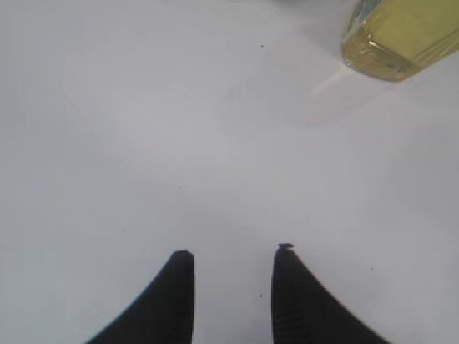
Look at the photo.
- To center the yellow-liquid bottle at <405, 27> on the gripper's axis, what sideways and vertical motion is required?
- 10 centimeters right, 6 centimeters up
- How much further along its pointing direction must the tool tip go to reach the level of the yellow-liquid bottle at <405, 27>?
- 16 centimeters
